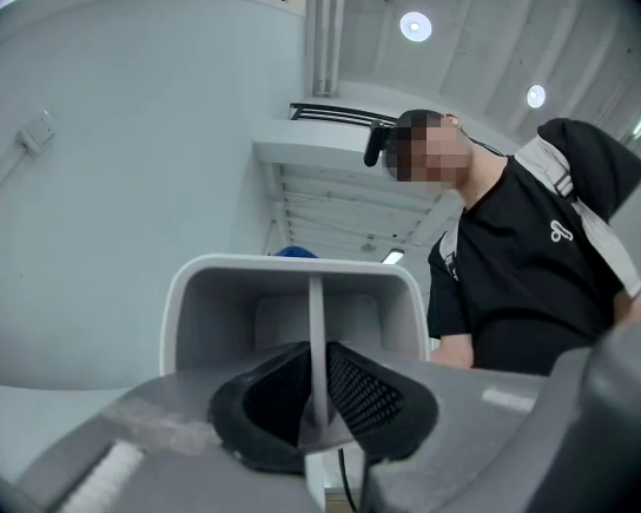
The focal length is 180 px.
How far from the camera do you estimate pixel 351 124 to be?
1.773 m

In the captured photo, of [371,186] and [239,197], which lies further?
[371,186]

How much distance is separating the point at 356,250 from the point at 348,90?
274.0 cm

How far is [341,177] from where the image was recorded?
1737mm

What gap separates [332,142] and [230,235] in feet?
3.509

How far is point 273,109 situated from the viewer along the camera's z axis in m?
1.396

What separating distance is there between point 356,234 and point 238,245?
1644 mm

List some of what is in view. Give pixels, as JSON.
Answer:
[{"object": "box", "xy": [286, 289]}, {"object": "cloth", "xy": [295, 254]}]

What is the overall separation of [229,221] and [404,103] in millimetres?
3352

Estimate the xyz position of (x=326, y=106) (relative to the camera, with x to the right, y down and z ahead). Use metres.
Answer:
(0.094, -1.895, 1.860)

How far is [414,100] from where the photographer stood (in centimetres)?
225.8

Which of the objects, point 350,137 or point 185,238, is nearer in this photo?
point 185,238

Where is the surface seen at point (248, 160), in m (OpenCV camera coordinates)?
(-0.558, -0.740, 1.220)

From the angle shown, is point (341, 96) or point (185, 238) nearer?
point (185, 238)

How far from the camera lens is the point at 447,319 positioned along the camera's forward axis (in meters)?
0.304

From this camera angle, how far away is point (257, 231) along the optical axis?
1704 mm

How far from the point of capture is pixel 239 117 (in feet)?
3.082

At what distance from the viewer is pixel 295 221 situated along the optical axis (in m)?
2.446
